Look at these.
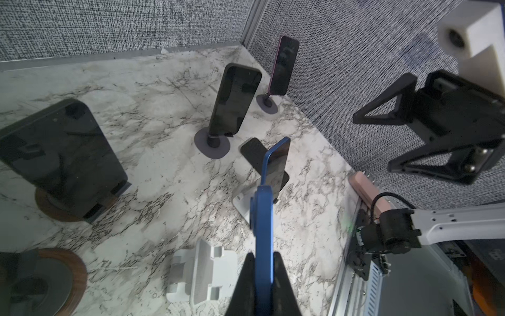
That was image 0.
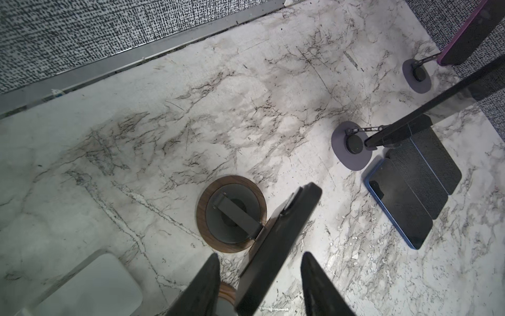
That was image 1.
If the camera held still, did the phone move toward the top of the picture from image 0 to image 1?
no

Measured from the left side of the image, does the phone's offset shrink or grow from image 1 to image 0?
shrink

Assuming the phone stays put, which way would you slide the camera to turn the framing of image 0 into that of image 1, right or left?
left

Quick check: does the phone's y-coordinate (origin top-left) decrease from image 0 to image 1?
no

